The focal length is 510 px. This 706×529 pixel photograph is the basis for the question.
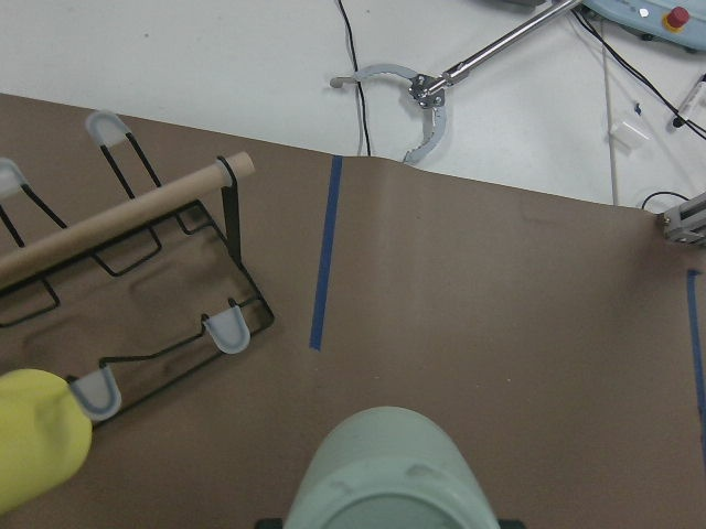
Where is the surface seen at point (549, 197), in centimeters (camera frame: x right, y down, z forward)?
(20.9, -7.4, 54.6)

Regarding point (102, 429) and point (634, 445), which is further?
point (634, 445)

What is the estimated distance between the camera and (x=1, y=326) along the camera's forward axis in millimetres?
406

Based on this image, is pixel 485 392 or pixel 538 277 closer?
pixel 485 392

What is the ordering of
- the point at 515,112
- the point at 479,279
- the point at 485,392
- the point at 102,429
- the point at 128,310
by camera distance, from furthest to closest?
the point at 515,112
the point at 479,279
the point at 485,392
the point at 128,310
the point at 102,429

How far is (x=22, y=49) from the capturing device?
50.9 cm

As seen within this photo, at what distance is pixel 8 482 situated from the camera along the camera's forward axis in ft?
0.832

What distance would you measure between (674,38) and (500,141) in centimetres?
33.1

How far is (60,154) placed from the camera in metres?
0.460

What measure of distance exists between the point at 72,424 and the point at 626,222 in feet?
1.784

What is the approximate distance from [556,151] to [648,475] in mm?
372

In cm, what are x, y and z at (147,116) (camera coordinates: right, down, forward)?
(-20.8, -15.3, 51.6)

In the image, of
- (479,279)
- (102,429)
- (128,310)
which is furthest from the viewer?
(479,279)

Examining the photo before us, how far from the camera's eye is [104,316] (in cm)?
42.5

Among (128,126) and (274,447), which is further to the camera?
(128,126)

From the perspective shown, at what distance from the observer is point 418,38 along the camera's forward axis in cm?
63.5

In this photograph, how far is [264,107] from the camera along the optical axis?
553 mm

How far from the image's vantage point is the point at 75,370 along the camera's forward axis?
407 millimetres

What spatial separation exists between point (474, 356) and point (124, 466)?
311 mm

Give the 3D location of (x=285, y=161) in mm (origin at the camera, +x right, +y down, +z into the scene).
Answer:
(-67, -104, 502)

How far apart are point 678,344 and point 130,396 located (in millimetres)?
523

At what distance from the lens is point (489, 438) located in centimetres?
46.0

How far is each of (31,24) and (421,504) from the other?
0.607 metres
